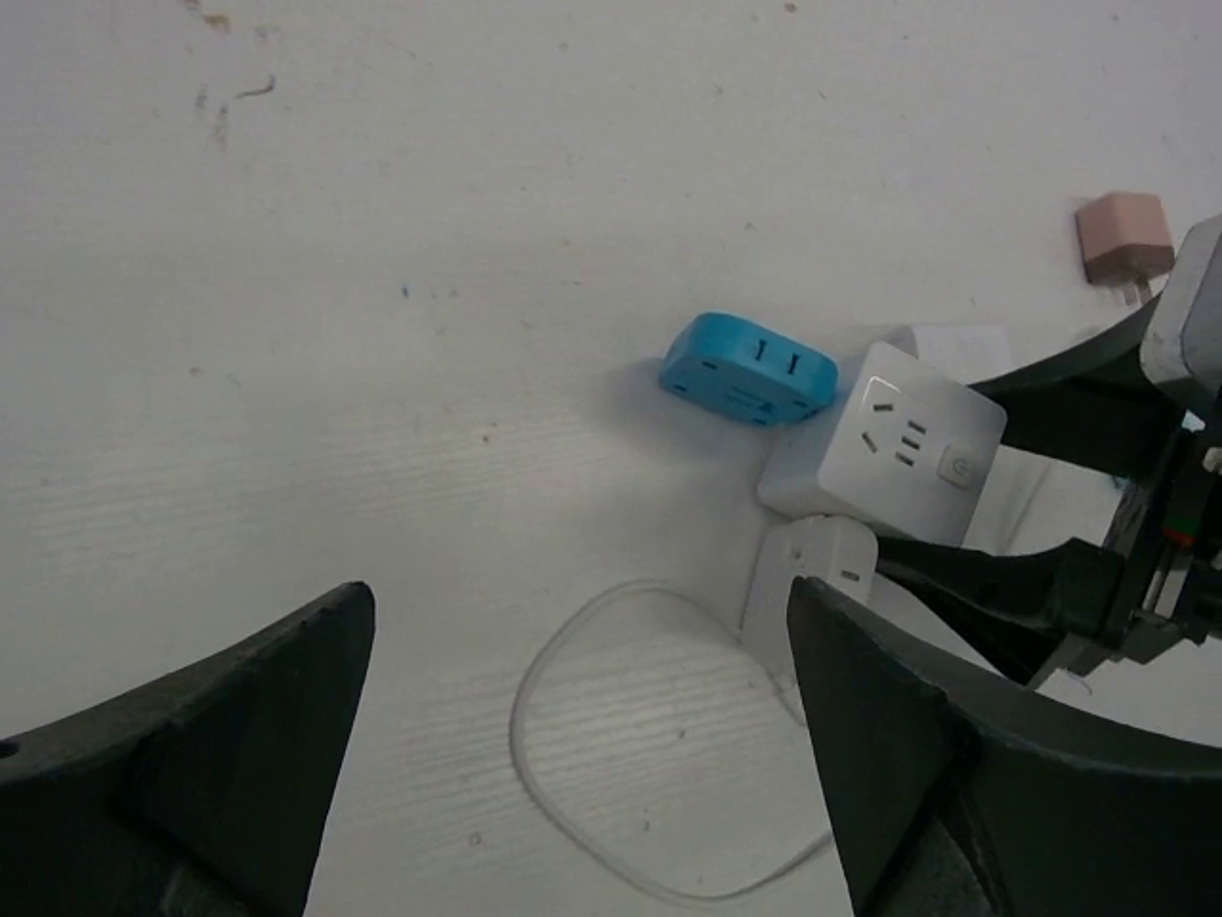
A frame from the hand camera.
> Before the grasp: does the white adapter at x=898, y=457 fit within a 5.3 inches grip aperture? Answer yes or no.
Yes
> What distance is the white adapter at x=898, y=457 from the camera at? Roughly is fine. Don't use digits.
Ten inches
